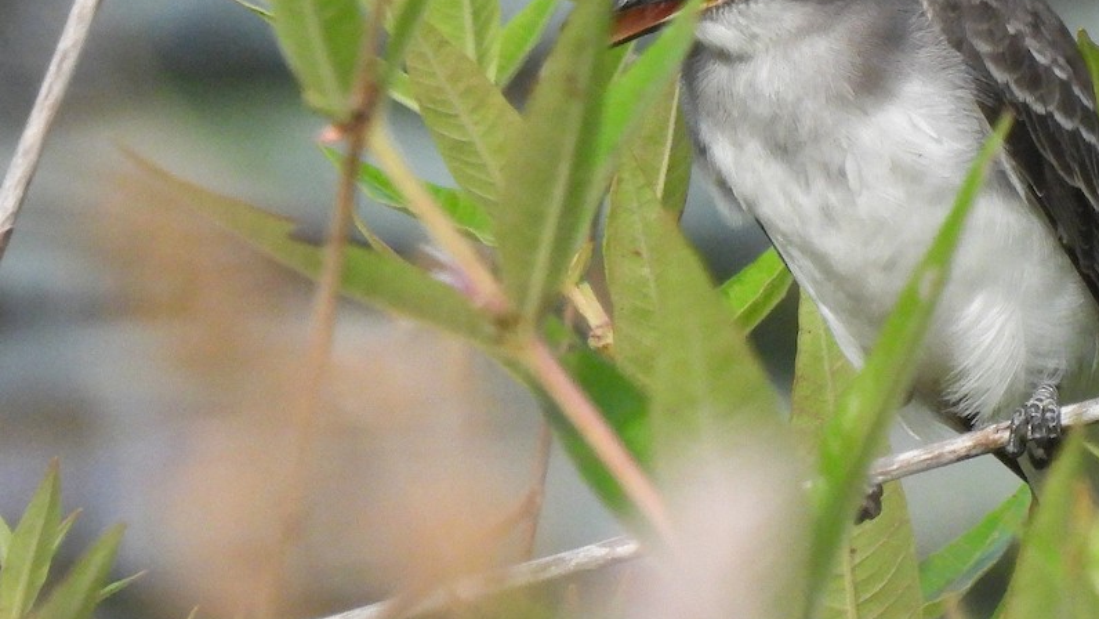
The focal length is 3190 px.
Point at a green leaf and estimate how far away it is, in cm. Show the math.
Location: (885, 382)
Opposite edges: (809, 593), (1004, 119)
Apparent size = √((1004 − 809)² + (593 − 119)²) = 513 px
Physical size ≈ 8.0 cm
Distance = focal length × physical size / apparent size = 3190 × 8.0 / 513 = 49.7 cm
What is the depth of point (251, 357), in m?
0.599
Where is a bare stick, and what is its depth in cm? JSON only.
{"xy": [572, 558], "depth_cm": 64.9}
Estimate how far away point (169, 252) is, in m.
0.619
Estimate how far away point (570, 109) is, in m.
0.504
